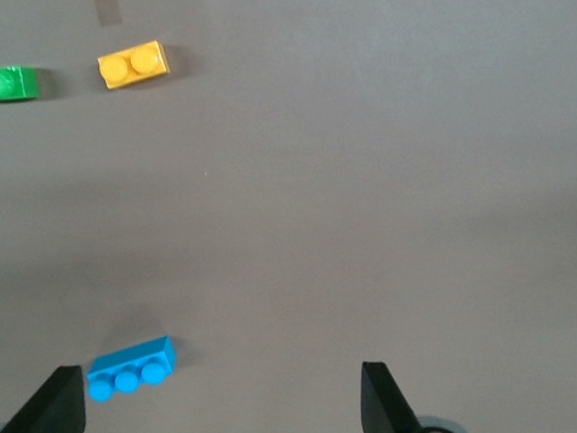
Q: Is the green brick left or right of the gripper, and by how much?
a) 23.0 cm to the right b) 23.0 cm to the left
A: b)
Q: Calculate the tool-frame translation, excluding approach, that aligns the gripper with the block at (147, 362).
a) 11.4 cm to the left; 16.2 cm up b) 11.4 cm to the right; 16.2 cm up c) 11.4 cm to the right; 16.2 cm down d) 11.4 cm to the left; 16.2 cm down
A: d)
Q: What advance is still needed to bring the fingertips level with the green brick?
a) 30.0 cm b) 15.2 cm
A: a)
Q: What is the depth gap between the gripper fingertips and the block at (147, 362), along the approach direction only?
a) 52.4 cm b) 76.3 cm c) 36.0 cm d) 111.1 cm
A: c)
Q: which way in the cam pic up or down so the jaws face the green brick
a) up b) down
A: a)
